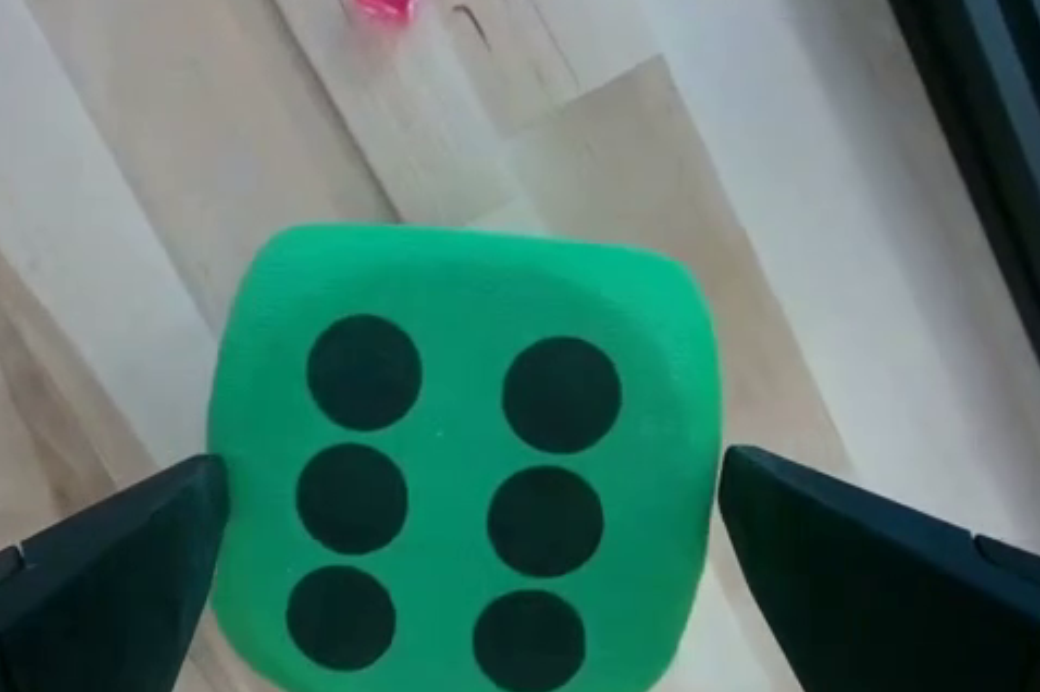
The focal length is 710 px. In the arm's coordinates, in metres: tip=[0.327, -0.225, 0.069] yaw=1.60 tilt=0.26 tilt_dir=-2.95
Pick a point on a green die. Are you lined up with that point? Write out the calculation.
Green die: pixel (460, 516)
Spot straight below the gripper: (490, 493)
Gap right in the picture ~ -0.004 m
Gap up in the picture ~ -0.003 m
Picture right, in the arm's axes = (cos(yaw), sin(yaw)) = (cos(1.60), sin(1.60)) = (-0.029, 1.000)
Picture up, in the arm's axes = (-sin(yaw), cos(yaw)) = (-1.000, -0.029)
Move = gap right * picture right + gap up * picture up = -0.004 * (-0.029, 1.000) + (-0.003) * (-1.000, -0.029) = (0.003, -0.004) m
New position = tip + move = (0.327, -0.225) + (0.003, -0.004) = (0.330, -0.229) m
Distance to move = sqrt(0.003**2 + (-0.004)**2) = 0.005 m
Lined up (within 0.02 m)? 0.005 < 0.02, so yes
